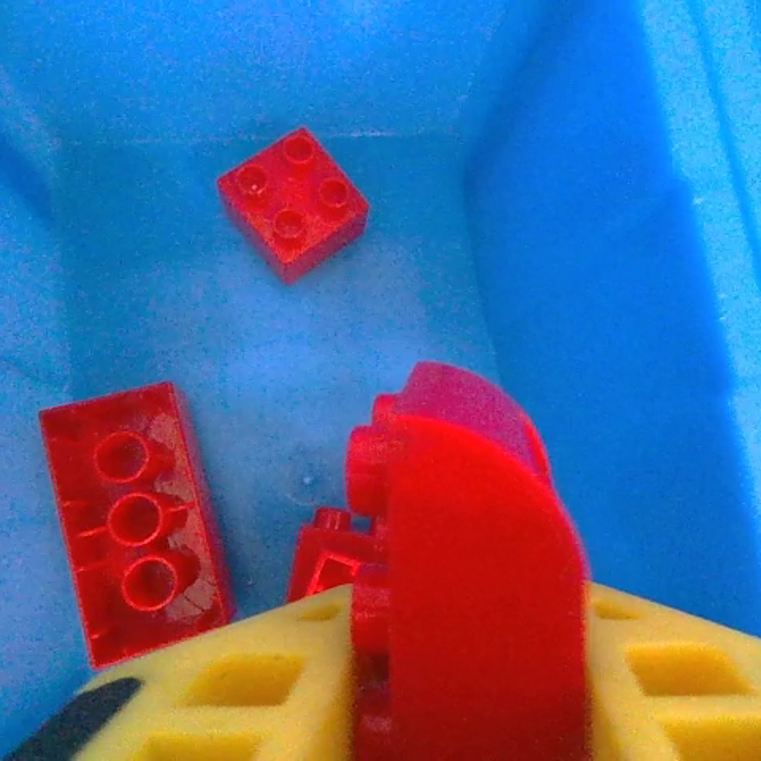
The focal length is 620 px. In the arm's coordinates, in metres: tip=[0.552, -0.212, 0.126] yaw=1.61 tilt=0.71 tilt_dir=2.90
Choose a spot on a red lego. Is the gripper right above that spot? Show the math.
Red lego: at (127, 482)
Spot straight below the gripper: (463, 615)
Offset right in the picture ≈ -0.067 m
Offset up in the picture ≈ 0.024 m
Picture right, in the arm's axes = (cos(yaw), sin(yaw)) = (cos(1.61), sin(1.61)) = (-0.039, 0.999)
Picture up, in the arm's axes = (-sin(yaw), cos(yaw)) = (-0.999, -0.039)
Move = offset right × picture right + offset up × picture up = -0.067 × (-0.039, 0.999) + 0.024 × (-0.999, -0.039) = (-0.021, -0.068) m
New position = tip + move = (0.552, -0.212) + (-0.021, -0.068) = (0.531, -0.280) m
Length of the move = √((-0.021)² + (-0.068)²) = 0.071 m
Lined up (within 0.02 m)? 0.071 ≥ 0.02, so no
